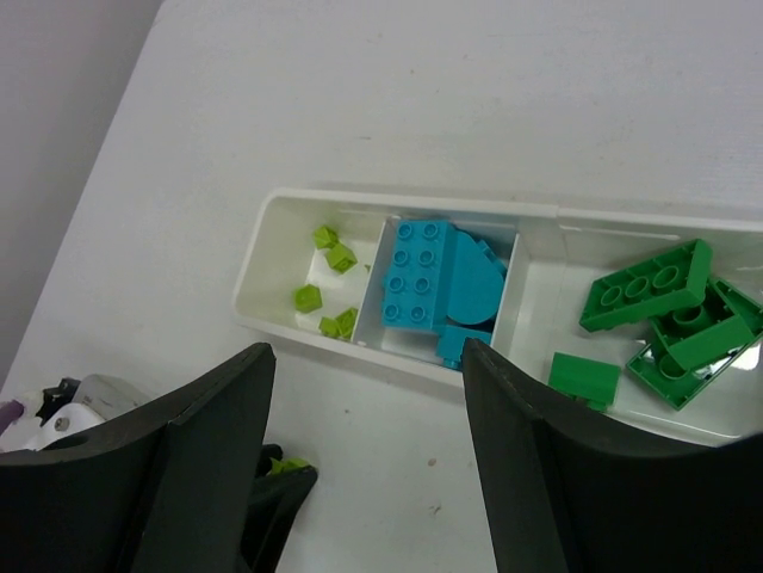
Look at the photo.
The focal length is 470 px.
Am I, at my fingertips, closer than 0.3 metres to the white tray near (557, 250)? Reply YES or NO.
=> YES
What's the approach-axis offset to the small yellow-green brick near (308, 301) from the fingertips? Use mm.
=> 138 millimetres
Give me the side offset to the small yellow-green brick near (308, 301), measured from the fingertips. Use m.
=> 0.050 metres left
